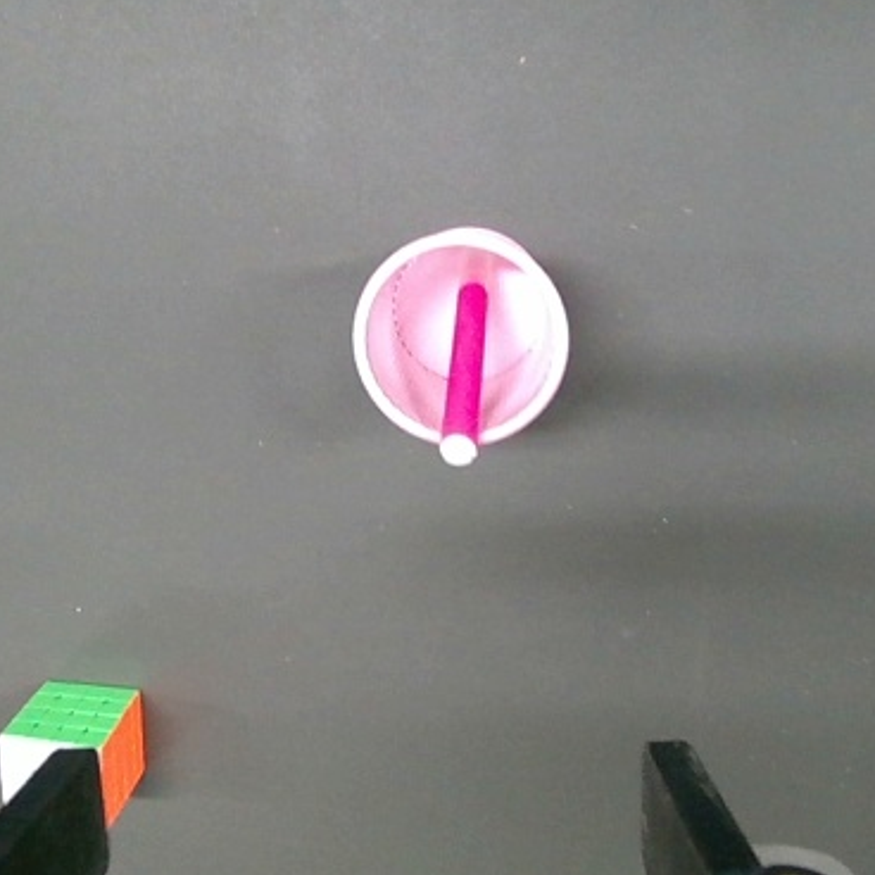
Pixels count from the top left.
what's the forward distance to the pink cup seen at (414, 322) from the fingertips along the gripper's pointing direction
[millimetres] Return JSON.
=> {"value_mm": 323}
